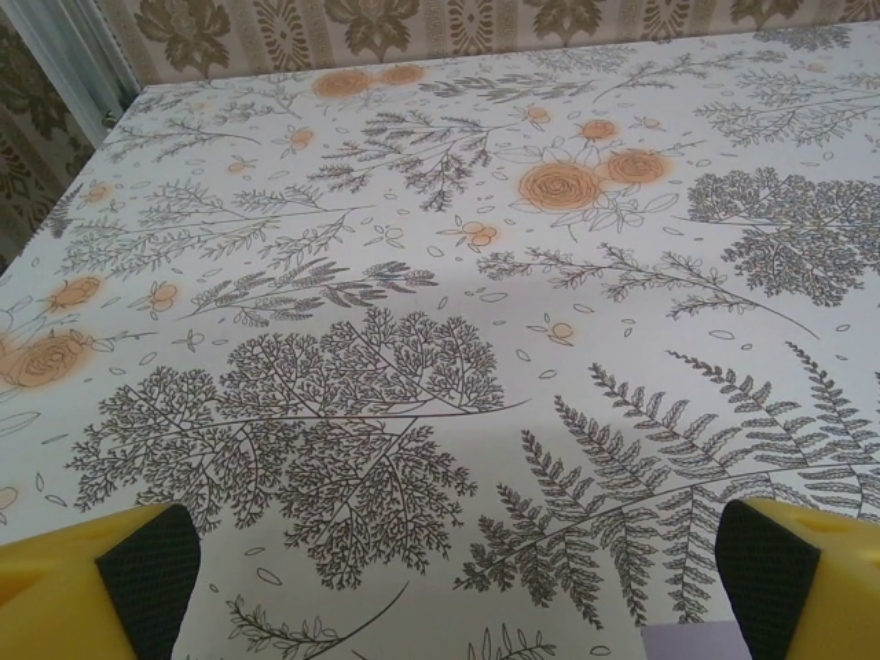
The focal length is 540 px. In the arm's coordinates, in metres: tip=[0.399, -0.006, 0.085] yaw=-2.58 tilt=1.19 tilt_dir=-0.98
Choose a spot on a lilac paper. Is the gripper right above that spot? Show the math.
Lilac paper: at (719, 640)
Going straight down, the gripper lands at: (474, 628)
Gap right in the image ~ 0.063 m
Gap up in the image ~ -0.004 m
Image right, in the arm's axes = (cos(yaw), sin(yaw)) = (cos(-2.58), sin(-2.58)) = (-0.846, -0.533)
Image up, in the arm's axes = (-sin(yaw), cos(yaw)) = (0.533, -0.846)
Move = gap right * image right + gap up * image up = 0.063 * (-0.846, -0.533) + (-0.004) * (0.533, -0.846) = (-0.055, -0.030) m
Target = tip + move = (0.399, -0.006) + (-0.055, -0.030) = (0.344, -0.036) m
Length of the move = sqrt((-0.055)**2 + (-0.030)**2) = 0.063 m
Lined up (within 0.02 m)? 0.063 >= 0.02, so no
